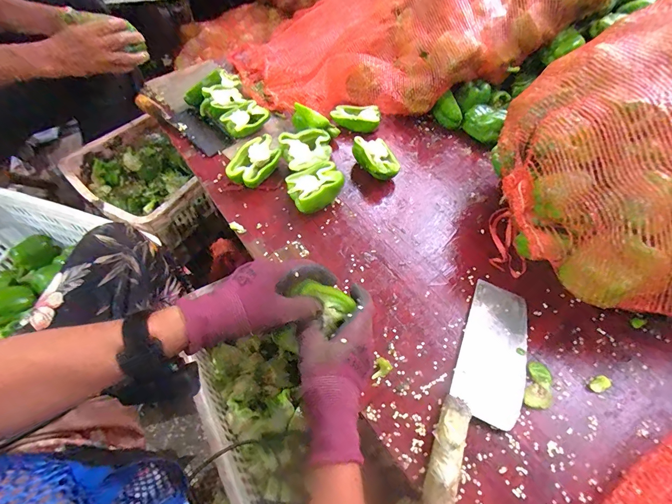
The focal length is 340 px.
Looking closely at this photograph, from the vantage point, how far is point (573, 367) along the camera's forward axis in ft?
1.558

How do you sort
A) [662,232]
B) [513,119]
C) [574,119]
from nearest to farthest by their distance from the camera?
[662,232], [574,119], [513,119]

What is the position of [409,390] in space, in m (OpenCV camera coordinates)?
(0.097, 0.183, 0.449)

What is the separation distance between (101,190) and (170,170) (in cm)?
20.2

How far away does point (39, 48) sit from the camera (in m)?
0.756

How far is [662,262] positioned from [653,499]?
0.826 feet

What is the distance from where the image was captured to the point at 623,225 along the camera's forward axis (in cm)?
40.1

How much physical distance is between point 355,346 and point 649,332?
478mm

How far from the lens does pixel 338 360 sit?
32.5 cm

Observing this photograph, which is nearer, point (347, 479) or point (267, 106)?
point (347, 479)

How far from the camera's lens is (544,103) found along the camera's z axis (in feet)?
1.572

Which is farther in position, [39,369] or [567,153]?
[567,153]

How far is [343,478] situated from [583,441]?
336 mm

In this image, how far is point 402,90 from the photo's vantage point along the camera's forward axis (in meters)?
0.777

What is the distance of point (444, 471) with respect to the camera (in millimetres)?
375

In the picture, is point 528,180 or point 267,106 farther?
point 267,106

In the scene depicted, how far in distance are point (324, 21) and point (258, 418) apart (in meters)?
1.120

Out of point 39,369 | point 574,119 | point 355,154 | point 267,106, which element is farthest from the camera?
point 267,106

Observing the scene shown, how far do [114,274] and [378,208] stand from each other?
431 mm

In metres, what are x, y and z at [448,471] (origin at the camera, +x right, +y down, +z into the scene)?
(0.124, 0.243, 0.376)

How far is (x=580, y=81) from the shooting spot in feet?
1.527

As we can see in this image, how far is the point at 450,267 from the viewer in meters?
0.557

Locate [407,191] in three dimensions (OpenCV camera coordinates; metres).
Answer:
(0.141, -0.120, 0.670)
